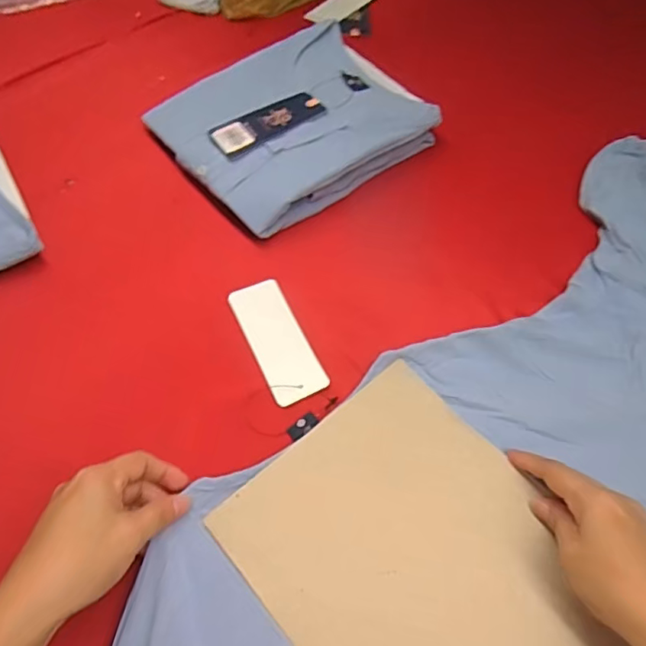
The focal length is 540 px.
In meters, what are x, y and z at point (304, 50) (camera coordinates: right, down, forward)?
(-0.022, -0.320, 0.636)

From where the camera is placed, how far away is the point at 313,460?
41.2 centimetres

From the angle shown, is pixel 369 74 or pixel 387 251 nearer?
pixel 387 251

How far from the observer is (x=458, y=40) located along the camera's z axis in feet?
2.681

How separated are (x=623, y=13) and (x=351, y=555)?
1161 mm

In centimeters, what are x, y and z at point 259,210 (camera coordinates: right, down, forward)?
(-6.1, -10.8, 52.0)

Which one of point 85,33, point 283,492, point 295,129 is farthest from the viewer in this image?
point 85,33

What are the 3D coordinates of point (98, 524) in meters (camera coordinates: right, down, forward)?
(-0.135, 0.121, 0.325)

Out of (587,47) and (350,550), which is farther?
(587,47)

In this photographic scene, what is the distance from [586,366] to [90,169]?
0.511 meters

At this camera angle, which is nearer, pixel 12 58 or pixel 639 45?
pixel 12 58

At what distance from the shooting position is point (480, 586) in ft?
1.165

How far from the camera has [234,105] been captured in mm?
571

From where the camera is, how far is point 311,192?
0.533 meters

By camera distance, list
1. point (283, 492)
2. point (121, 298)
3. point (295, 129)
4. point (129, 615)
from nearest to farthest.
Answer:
point (129, 615), point (283, 492), point (121, 298), point (295, 129)

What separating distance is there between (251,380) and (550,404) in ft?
0.809

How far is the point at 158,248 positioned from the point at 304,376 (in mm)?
195

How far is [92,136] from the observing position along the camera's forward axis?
0.583 meters

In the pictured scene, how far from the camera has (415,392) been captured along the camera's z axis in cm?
45.1

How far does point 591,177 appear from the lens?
57.2 cm

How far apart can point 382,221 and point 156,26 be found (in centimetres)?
43.3

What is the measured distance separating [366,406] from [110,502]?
20.1cm

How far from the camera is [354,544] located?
38.0 cm
